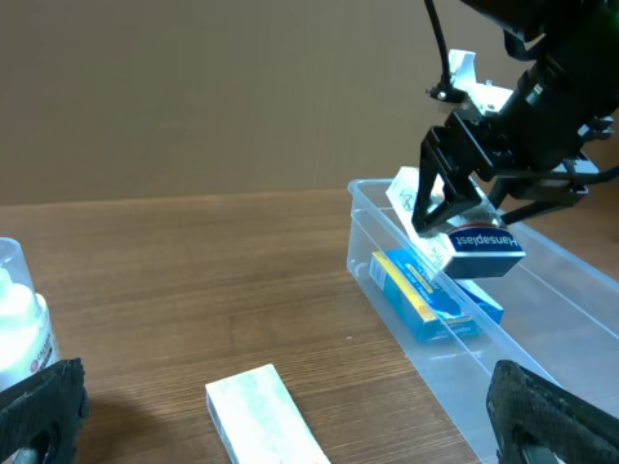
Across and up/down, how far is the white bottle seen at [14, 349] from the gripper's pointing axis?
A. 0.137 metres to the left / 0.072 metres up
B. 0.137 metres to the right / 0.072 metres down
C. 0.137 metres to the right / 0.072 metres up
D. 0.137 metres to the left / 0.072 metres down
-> D. 0.137 metres to the left / 0.072 metres down
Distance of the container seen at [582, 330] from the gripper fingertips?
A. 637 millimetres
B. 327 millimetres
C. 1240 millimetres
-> B. 327 millimetres
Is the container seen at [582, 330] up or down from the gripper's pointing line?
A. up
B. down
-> B. down
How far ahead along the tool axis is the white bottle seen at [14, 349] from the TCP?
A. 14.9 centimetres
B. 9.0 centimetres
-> B. 9.0 centimetres
